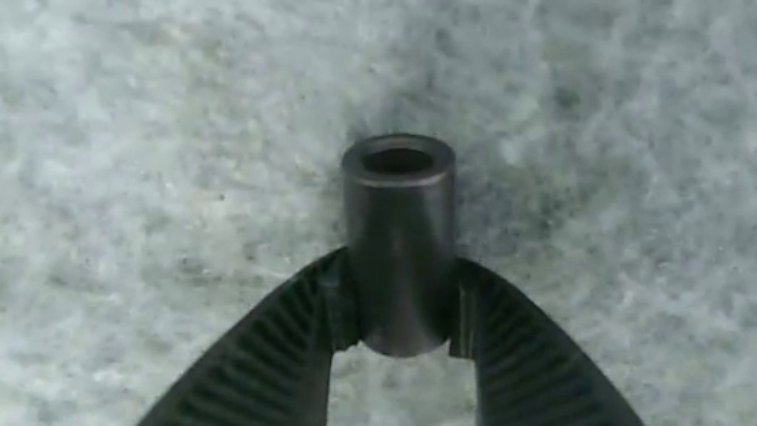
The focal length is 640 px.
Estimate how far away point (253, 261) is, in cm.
12.5
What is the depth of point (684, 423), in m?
0.136
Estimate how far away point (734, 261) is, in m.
0.125
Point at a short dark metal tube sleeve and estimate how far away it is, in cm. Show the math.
Location: (400, 234)
Endpoints: (398, 134), (401, 356)
Size in the image = √((401 - 398)² + (356 - 134)²) = 222 px
Physical size ≈ 3.9 cm
Distance from the camera = focal length × physical size / size in the image = 640 × 3.9 / 222 = 11.2 cm
